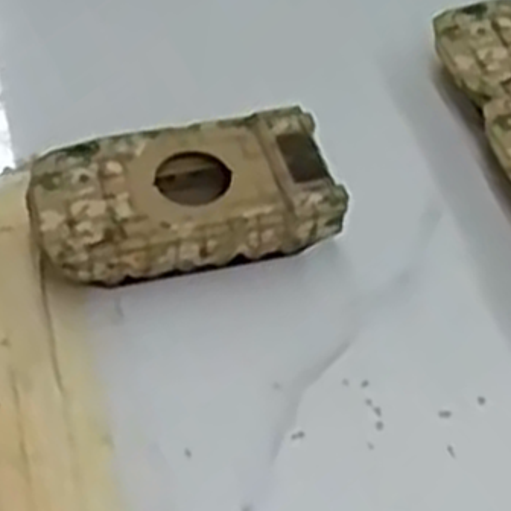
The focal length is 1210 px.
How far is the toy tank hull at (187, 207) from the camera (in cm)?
39.8
